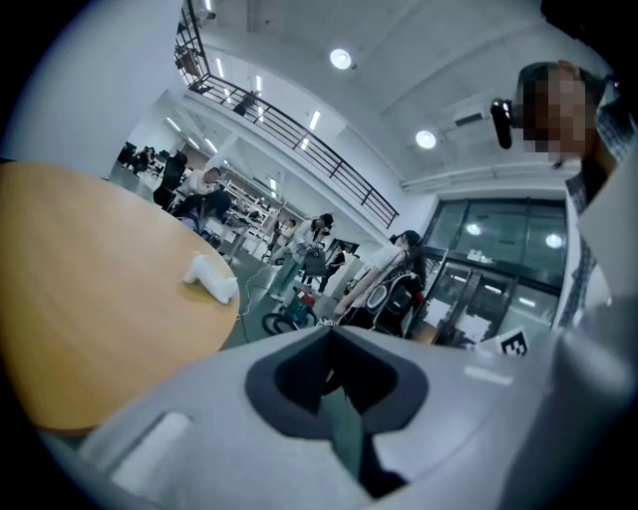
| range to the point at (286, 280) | 187 centimetres |
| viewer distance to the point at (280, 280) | 187 centimetres |
